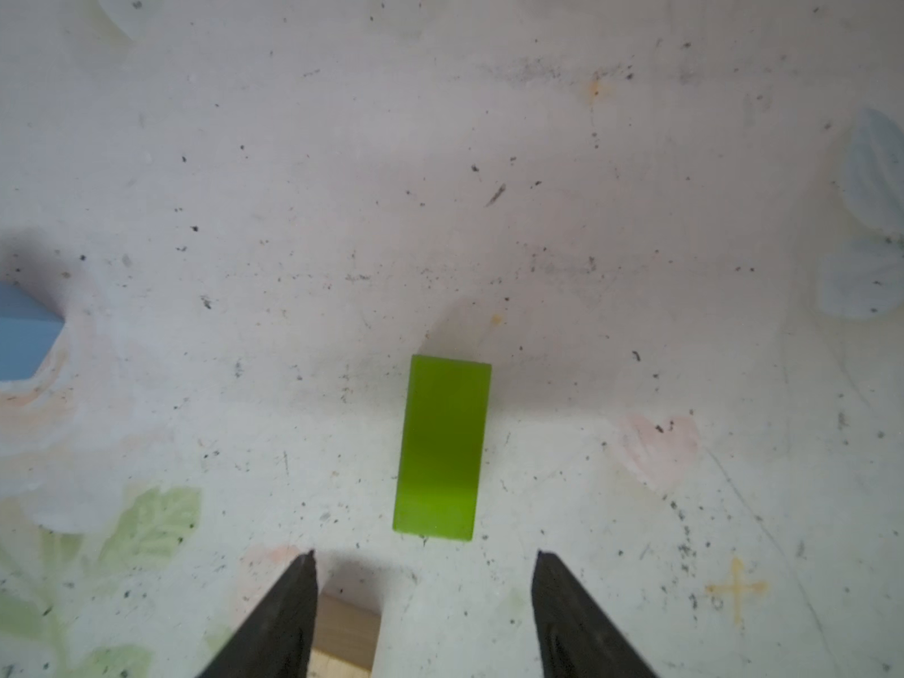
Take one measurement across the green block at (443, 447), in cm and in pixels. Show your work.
True size ≈ 2.9 cm
Edges: (402, 443), (481, 452)
Size in the image = sqrt((481 - 402)^2 + (452 - 443)^2) = 80 px
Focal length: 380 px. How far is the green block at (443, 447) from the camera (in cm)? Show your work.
Depth = focal length * true size / size in the image = 380 * 2.9 / 80 = 13.8 cm
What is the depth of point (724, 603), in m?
0.164
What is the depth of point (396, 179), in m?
0.165
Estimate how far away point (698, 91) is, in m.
0.163
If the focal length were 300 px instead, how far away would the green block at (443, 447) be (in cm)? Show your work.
Depth = focal length * true size / size in the image = 300 * 2.9 / 80 = 10.9 cm
